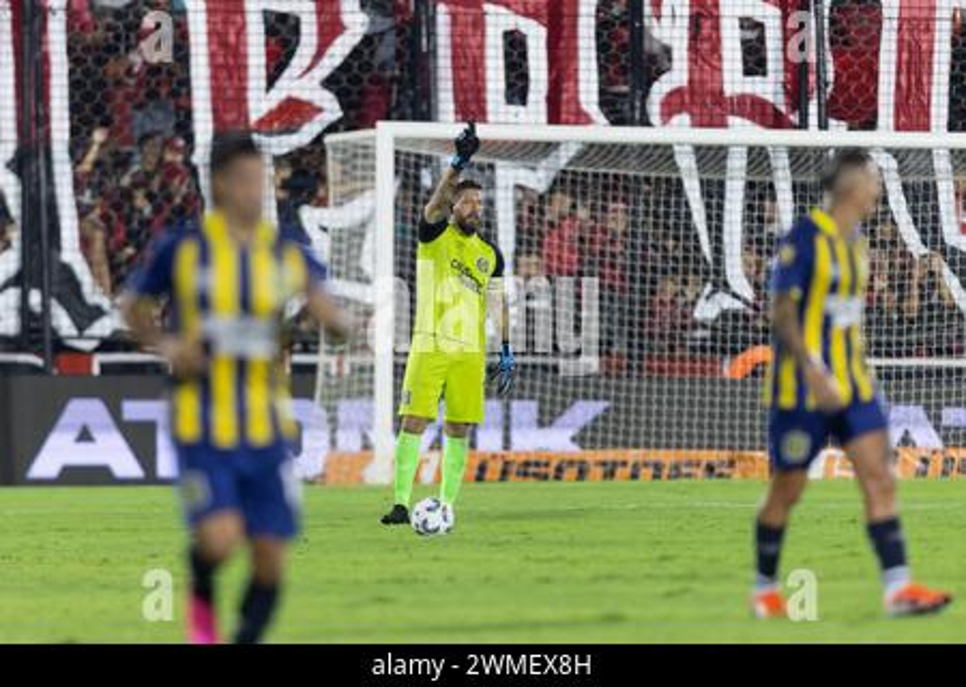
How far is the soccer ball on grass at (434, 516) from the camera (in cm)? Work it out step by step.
Edges: (409, 516), (454, 516)
Real size ≈ 27.8 cm
Apparent size = 454 − 409 = 45 px
Focal length ≈ 2360 px
Distance = focal length × real size ÷ apparent size = 2360 × 27.8 ÷ 45 = 1458.0 cm
